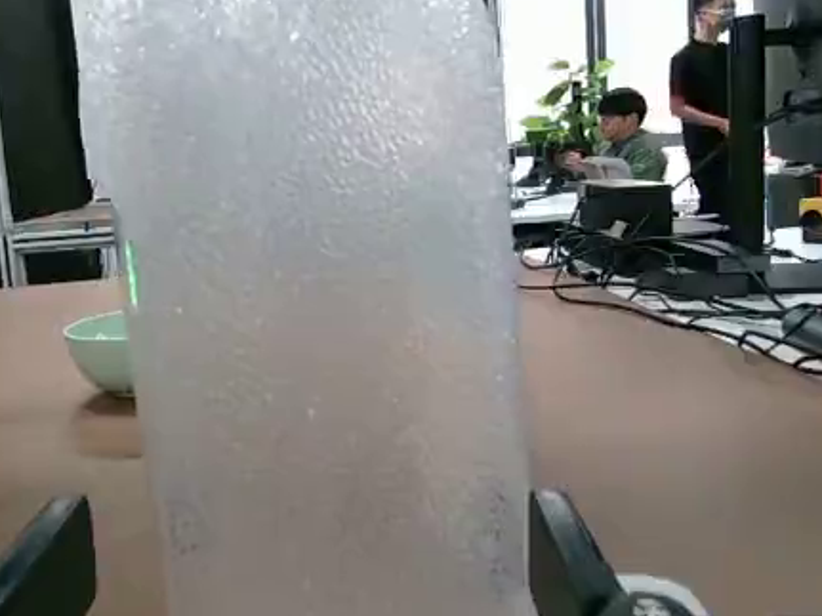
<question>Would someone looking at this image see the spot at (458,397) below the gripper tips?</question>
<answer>No.</answer>
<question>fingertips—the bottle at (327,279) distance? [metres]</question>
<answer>Approximately 0.055 metres.</answer>
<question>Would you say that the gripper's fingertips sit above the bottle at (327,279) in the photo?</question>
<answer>No.</answer>
